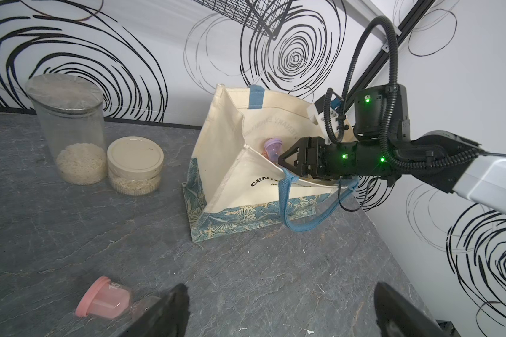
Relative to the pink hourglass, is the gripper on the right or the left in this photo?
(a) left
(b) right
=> b
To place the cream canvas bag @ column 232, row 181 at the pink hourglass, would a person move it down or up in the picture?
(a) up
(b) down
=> b
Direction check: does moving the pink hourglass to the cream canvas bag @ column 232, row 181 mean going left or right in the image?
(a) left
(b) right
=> b
